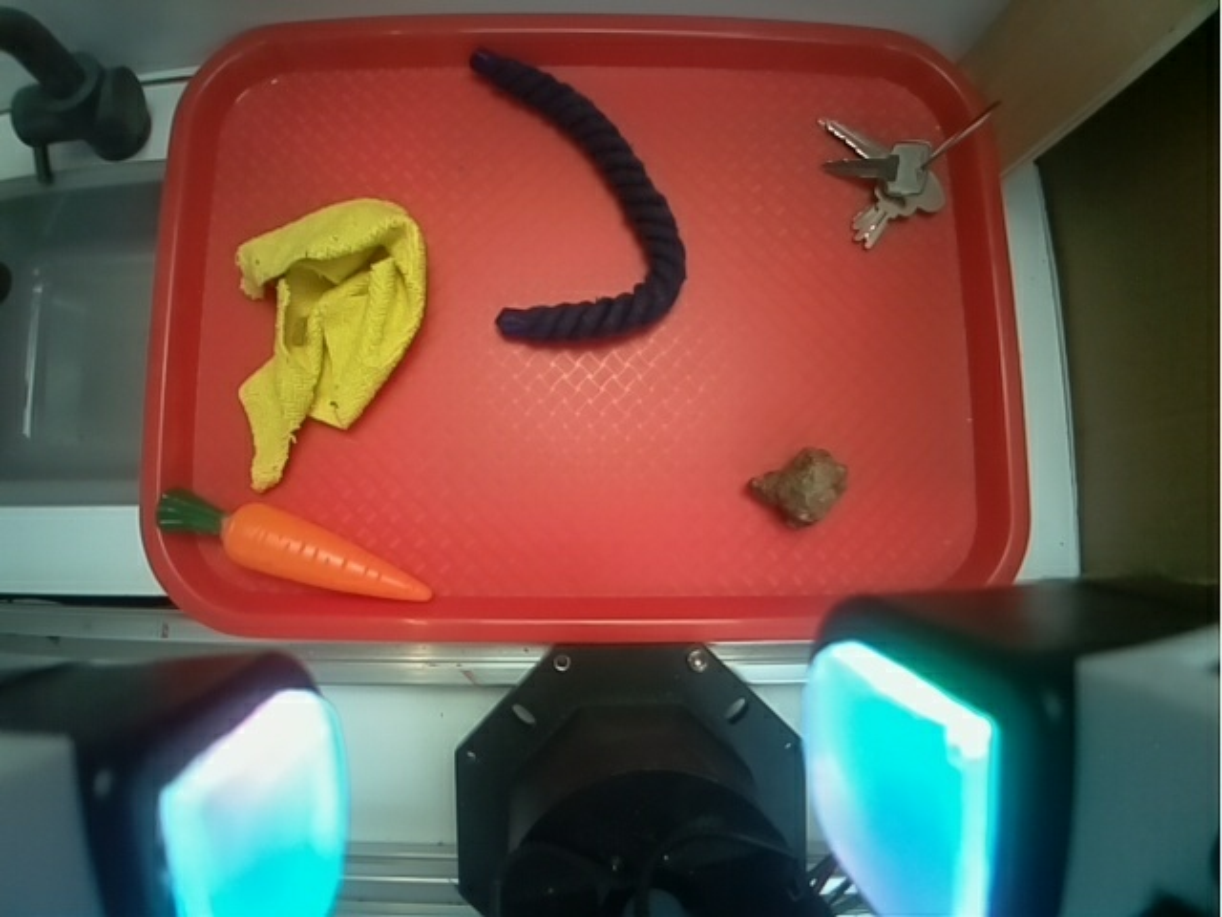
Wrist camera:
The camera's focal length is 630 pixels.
- Is the small brown rock small enough across to fit a 4.3 cm opening?
[a] No
[b] Yes
- [b]
- Camera distance of the tray?
[a] 30.0 cm
[b] 48.3 cm
- [a]
- How far back from the lens is the orange toy carrot?
[a] 28.1 cm
[b] 9.5 cm
[c] 16.3 cm
[d] 5.5 cm
- [a]
- What is the Euclidean distance between the crumpled yellow cloth at (335, 325) and the tray at (573, 459)?
[a] 13.0 cm
[b] 4.0 cm
[c] 7.2 cm
[d] 2.2 cm
- [a]
- Where along the depth axis is the crumpled yellow cloth, counting from the camera?
[a] 29.7 cm
[b] 41.9 cm
[c] 59.2 cm
- [a]
- How distant is the keys at (888, 172) from the orange toy carrot at (306, 551)?
[a] 20.8 cm
[b] 33.4 cm
[c] 53.6 cm
[d] 13.0 cm
- [b]
